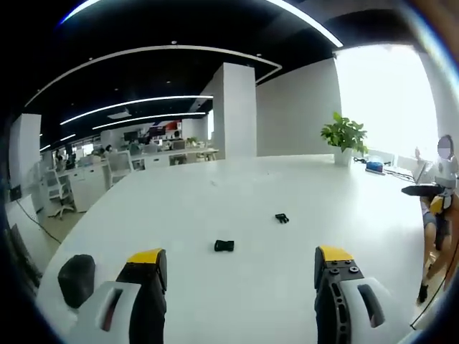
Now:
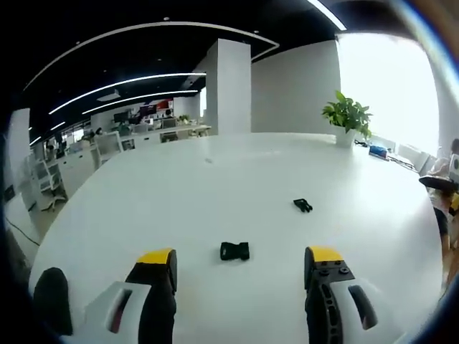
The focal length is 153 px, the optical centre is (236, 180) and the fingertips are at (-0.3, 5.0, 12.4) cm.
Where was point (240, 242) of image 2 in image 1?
[228, 240]
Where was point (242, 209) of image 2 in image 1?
[234, 220]
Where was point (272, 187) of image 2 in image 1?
[262, 204]
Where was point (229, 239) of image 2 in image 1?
[222, 239]
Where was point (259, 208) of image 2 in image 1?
[248, 220]
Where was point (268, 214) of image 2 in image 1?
[253, 224]
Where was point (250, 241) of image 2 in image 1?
[236, 240]
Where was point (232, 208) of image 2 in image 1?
[227, 219]
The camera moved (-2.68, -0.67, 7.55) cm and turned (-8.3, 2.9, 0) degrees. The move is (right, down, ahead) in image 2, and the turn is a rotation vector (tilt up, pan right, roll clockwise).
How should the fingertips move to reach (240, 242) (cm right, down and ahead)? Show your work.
Match in image 1: (228, 240)
Lens distortion: small
With the camera's turn undone = (228, 240) rotated by (8.3, -2.9, 0) degrees = (221, 216)
Shift in y = 216 - 242 = -26 px
Pixels from centre = 216 - 180 = 36 px
Depth = (focal length · move down - pixels from centre · move ahead) / shift = (153 · (-0.67) - 36 · 7.55) / (-26) = (-102.51 - 271.8) / (-26) = -374.31 / (-26) = 14.4 cm
Right of the camera ≈ 0.4 cm
Down from the camera ≈ 6.3 cm
From the fingertips = (right, down, depth) - fingertips = (0.4, 6.3, 14.4) - (-0.3, 5.0, 12.4) = (0.7, 1.3, 2.0) cm
Between the fingers? no
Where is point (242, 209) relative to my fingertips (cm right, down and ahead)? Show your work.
Match in image 1: (234, 220)
Lens distortion: small
With the camera's turn undone = (234, 220) rotated by (8.3, -2.9, 0) degrees = (226, 197)
Shift in x = 226 - 242 = -16 px
Pixels from centre = 226 - 236 = -10 px
Depth = (focal length · move right - pixels from centre · move ahead) / shift = (153 · (-2.68) - (-10) · 7.55) / (-16) = (-410.04 - (-75.5)) / (-16) = -334.54 / (-16) = 20.9 cm
Right of the camera = (x - centre x) · depth / focal length = (242 - 236) · 20.9 / 153 = 0.8 cm
Down from the camera = (y - centre y) · depth / focal length = (209 - 180) · 20.9 / 153 = 4.0 cm
From the fingertips = (right, down, depth) - fingertips = (0.8, 4.0, 20.9) - (-0.3, 5.0, 12.4) = (1.1, -1.0, 8.5) cm
Between the fingers? no
